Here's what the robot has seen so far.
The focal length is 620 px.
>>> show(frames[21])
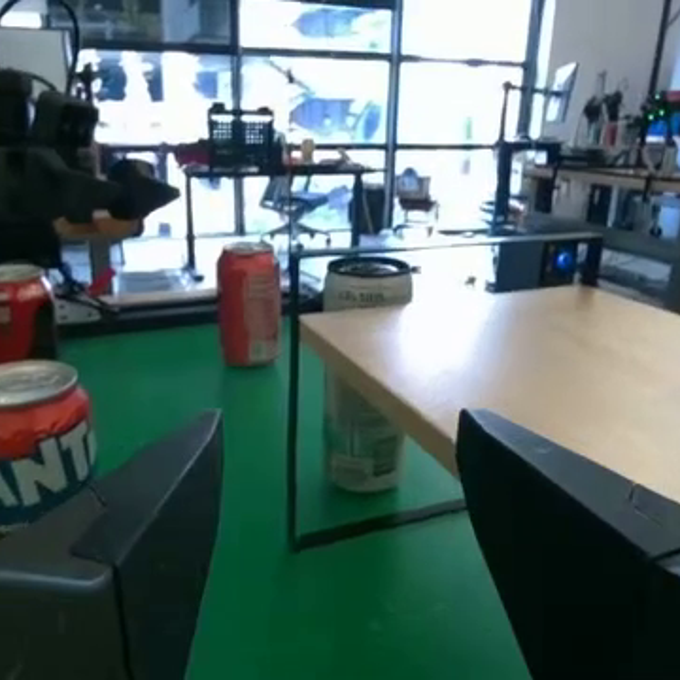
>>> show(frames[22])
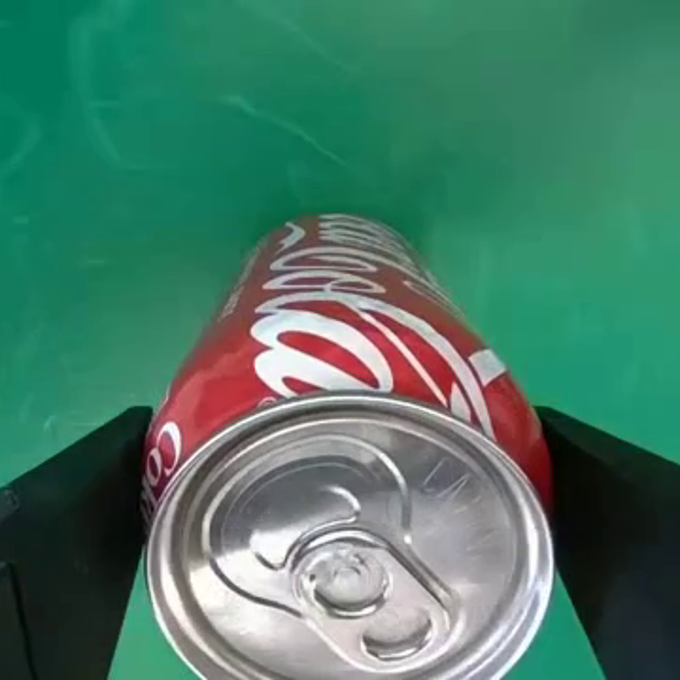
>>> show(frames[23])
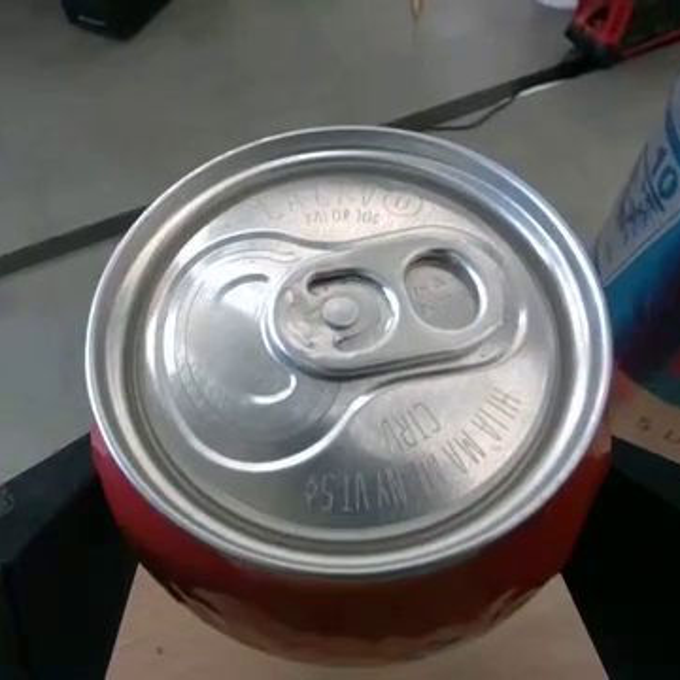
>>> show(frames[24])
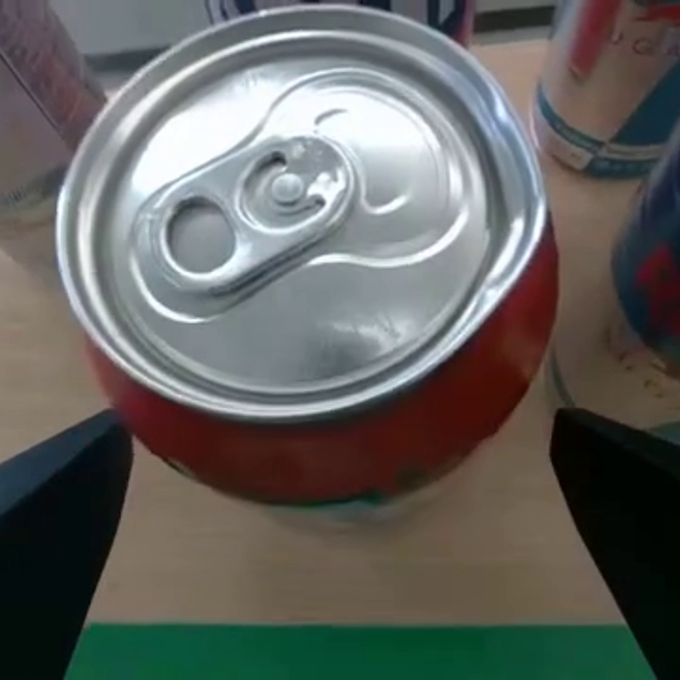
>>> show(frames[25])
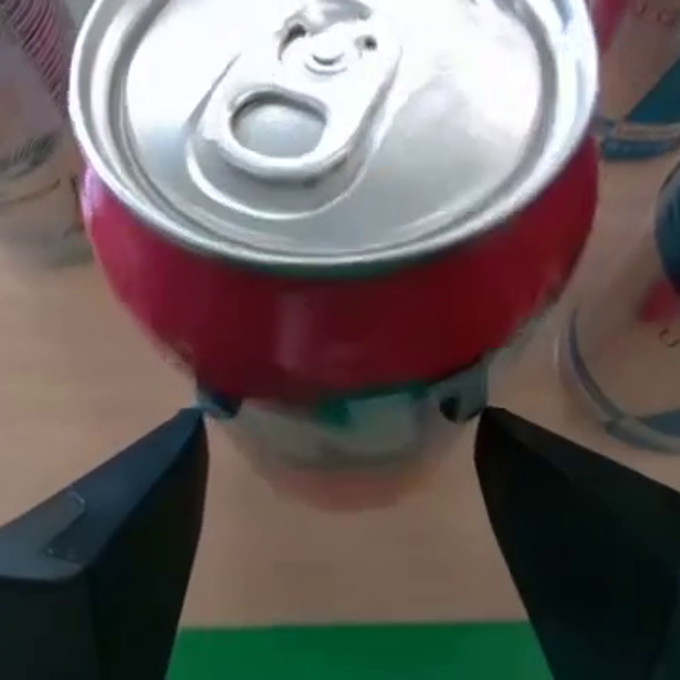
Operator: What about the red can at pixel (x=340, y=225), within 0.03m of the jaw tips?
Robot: no
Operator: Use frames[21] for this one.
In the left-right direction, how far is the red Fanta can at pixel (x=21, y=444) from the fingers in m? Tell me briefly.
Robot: 0.142m to the left.
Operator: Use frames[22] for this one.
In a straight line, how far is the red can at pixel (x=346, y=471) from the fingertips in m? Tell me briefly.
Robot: Estimated at 0.028m.
